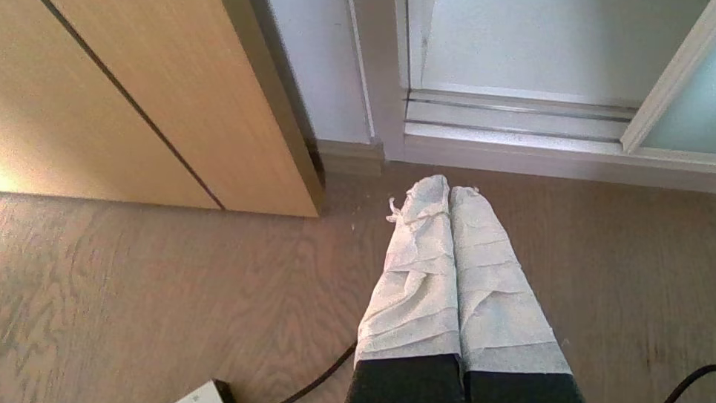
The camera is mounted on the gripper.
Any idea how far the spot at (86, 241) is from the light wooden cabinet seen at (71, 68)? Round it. That's roughly 38 centimetres.
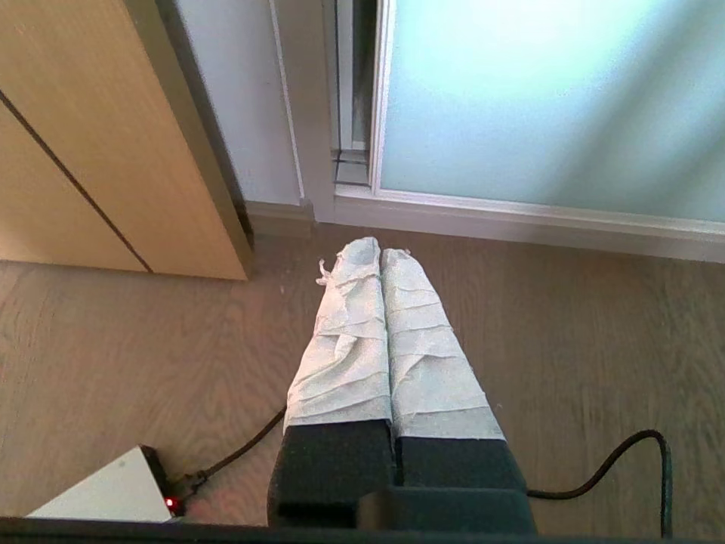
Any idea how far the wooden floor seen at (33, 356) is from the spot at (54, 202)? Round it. That's roughly 26 centimetres.
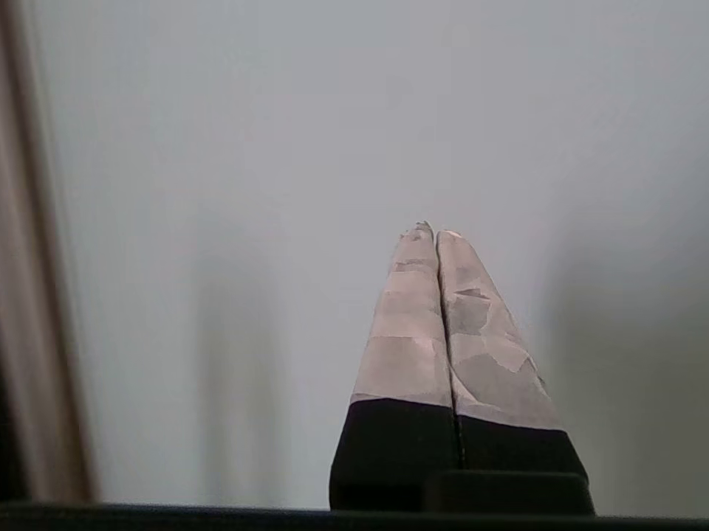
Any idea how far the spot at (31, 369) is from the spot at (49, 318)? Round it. That's roughly 7 centimetres.
